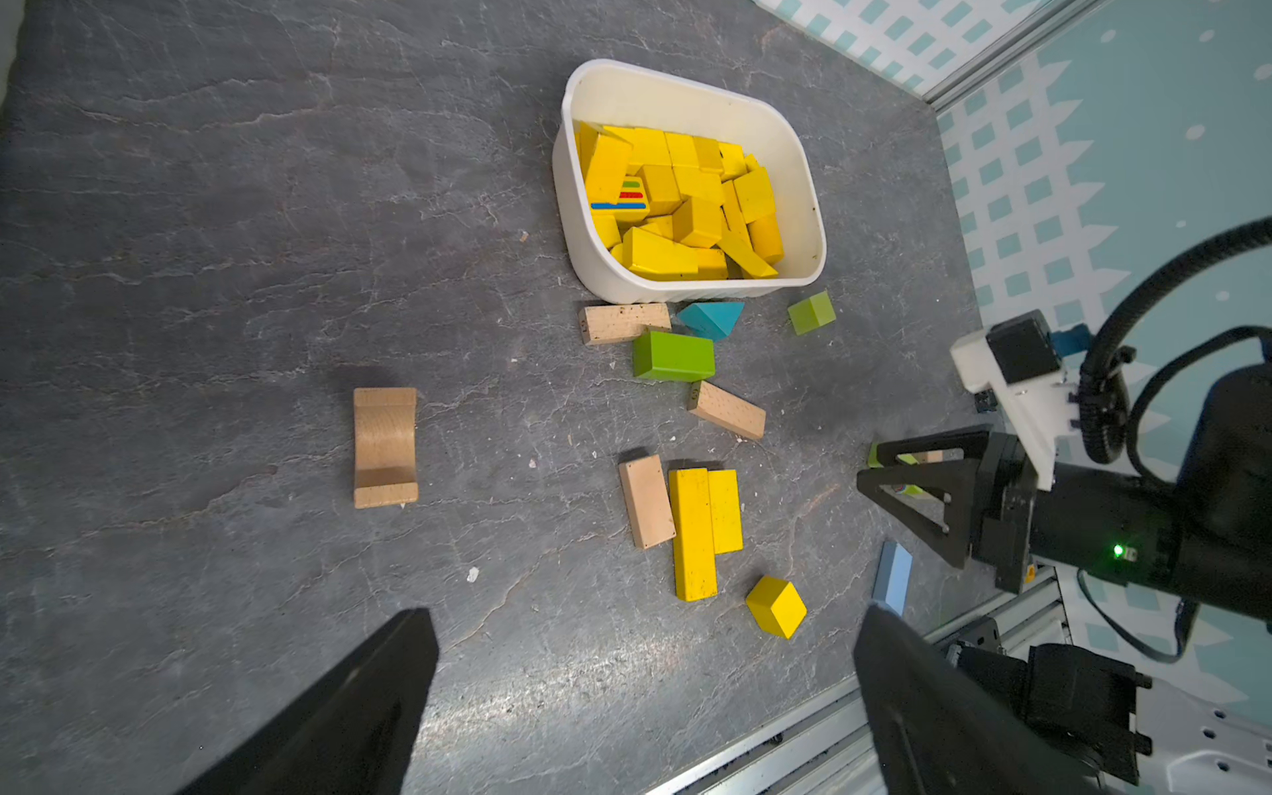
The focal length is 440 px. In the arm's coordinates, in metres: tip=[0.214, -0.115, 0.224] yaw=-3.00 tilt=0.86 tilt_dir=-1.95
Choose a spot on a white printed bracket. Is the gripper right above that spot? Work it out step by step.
White printed bracket: pixel (1019, 385)
Where the gripper would land: (468, 554)
Error right in the picture ≈ 0.267 m
Error up in the picture ≈ 0.090 m
Picture right, in the arm's axes = (cos(yaw), sin(yaw)) = (cos(-3.00), sin(-3.00)) = (-0.990, -0.141)
Picture up, in the arm's axes = (-sin(yaw), cos(yaw)) = (0.141, -0.990)
Move = error right × picture right + error up × picture up = 0.267 × (-0.990, -0.141) + 0.090 × (0.141, -0.990) = (-0.252, -0.127) m
New position = tip + move = (0.214, -0.115) + (-0.252, -0.127) = (-0.038, -0.242) m
Distance to move = √((-0.252)² + (-0.127)²) = 0.282 m
Lined up (within 0.02 m)? 0.282 ≥ 0.02, so no
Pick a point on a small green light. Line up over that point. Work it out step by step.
Small green light: pixel (1118, 550)
Where the gripper would land: (468, 554)
Error right in the picture ≈ 0.302 m
Error up in the picture ≈ 0.003 m
Picture right, in the arm's axes = (cos(yaw), sin(yaw)) = (cos(-3.00), sin(-3.00)) = (-0.990, -0.141)
Picture up, in the arm's axes = (-sin(yaw), cos(yaw)) = (0.141, -0.990)
Move = error right × picture right + error up × picture up = 0.302 × (-0.990, -0.141) + 0.003 × (0.141, -0.990) = (-0.299, -0.046) m
New position = tip + move = (0.214, -0.115) + (-0.299, -0.046) = (-0.085, -0.161) m
Distance to move = √((-0.299)² + (-0.046)²) = 0.303 m
Lined up already (within 0.02 m)? 0.303 ≥ 0.02, so no
